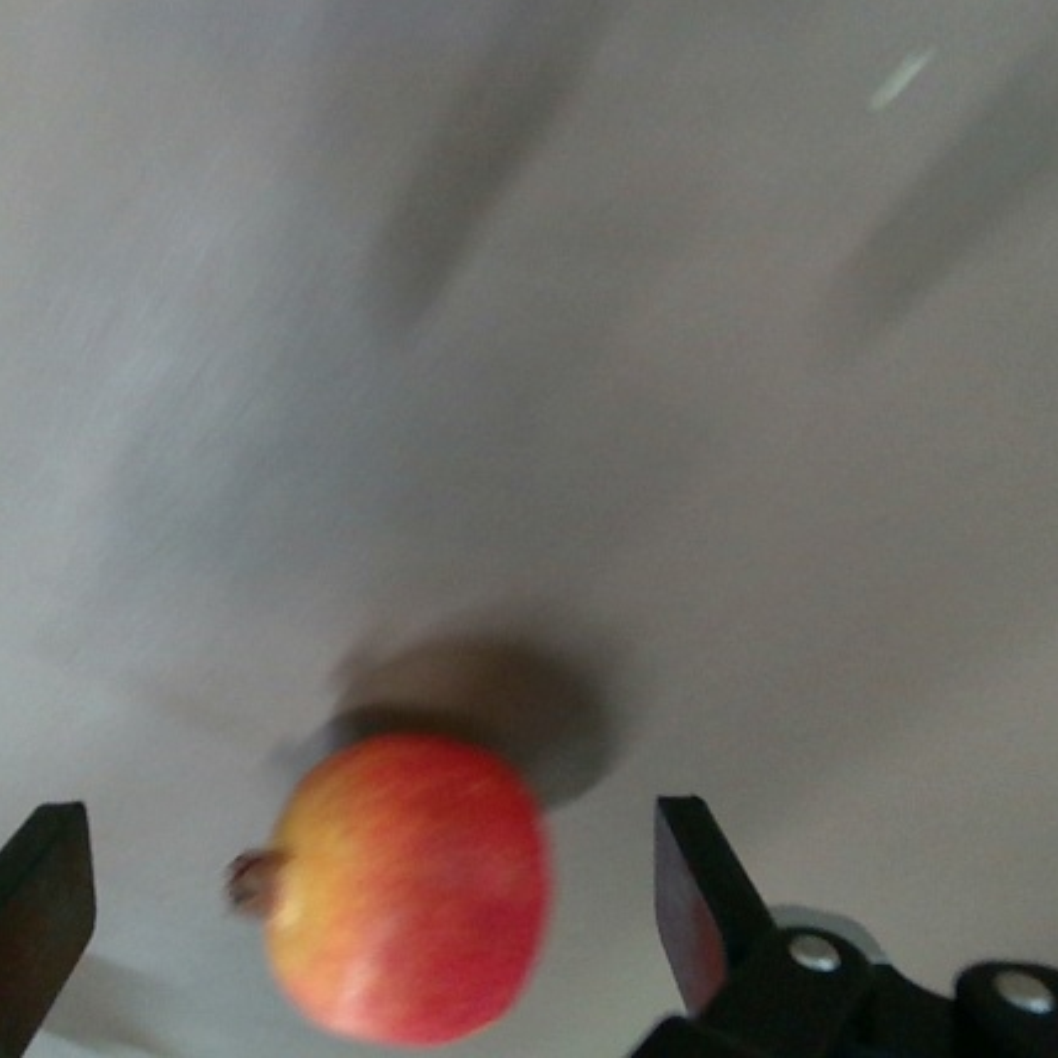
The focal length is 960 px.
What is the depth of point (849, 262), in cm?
18.7
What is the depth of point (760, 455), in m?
0.214
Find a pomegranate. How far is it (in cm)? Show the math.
Position in the image: (400, 884)
Endpoints: (273, 969), (538, 815)
Size in the image = sqrt((538 - 273)^2 + (969 - 815)^2) = 306 px
Real size: about 7.6 cm
Distance from the camera = focal length * real size / size in the image = 960 * 7.6 / 306 = 23.8 cm
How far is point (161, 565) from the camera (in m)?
0.248
